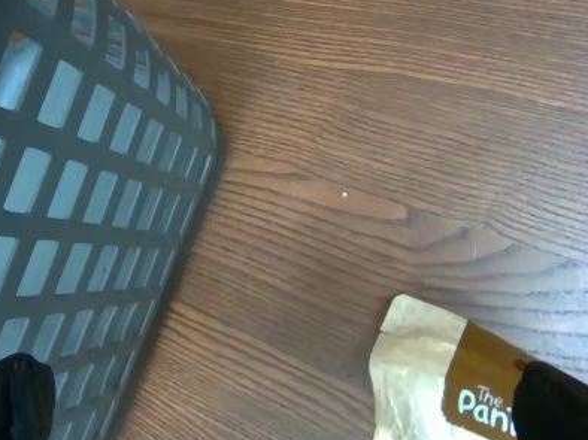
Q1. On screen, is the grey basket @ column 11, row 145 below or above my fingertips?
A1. In the picture, the grey basket @ column 11, row 145 is above the fingertips.

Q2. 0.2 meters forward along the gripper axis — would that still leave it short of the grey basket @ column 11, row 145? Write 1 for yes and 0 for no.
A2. 0

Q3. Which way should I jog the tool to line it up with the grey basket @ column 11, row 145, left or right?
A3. Left, no doubt.

